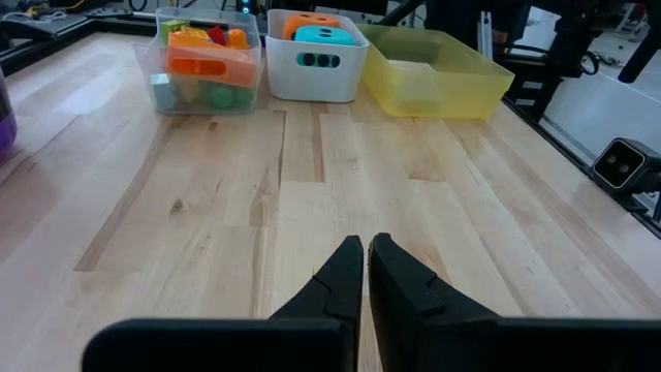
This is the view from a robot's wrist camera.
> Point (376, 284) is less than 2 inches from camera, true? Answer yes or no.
no
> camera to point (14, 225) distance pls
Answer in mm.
244
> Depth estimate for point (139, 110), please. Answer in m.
0.401
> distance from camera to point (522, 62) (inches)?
28.5
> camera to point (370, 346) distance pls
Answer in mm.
203
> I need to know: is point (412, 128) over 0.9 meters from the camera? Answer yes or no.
no
